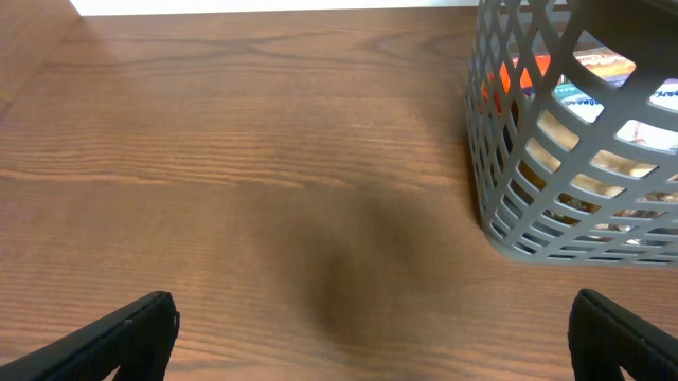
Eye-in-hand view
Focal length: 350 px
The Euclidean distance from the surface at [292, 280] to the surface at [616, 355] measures 28.6 cm.
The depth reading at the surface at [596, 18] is 12.5 cm.
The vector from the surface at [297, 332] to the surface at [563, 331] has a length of 23.3 cm.
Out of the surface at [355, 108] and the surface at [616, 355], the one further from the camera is the surface at [355, 108].
